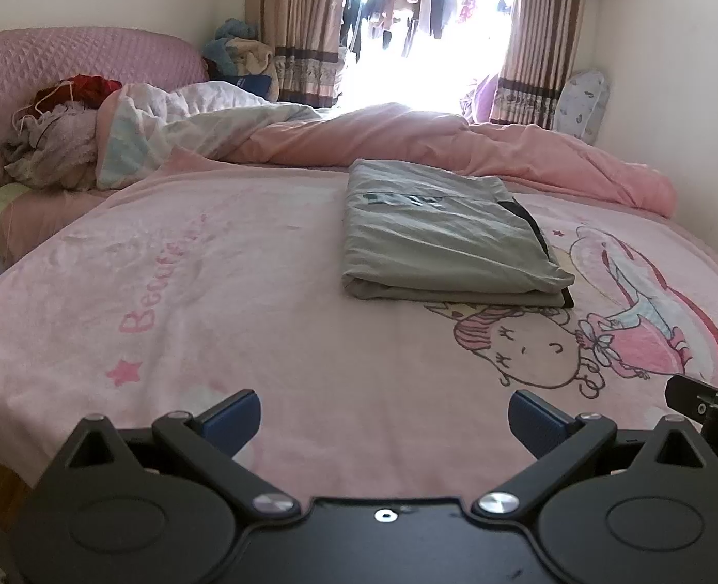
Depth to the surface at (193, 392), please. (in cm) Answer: 28.2 cm
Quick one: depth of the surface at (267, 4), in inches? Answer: 87.1 in
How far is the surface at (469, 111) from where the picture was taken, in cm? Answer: 291.9 cm
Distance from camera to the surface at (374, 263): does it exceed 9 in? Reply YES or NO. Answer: YES
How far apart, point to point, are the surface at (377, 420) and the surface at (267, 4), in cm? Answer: 304.2 cm
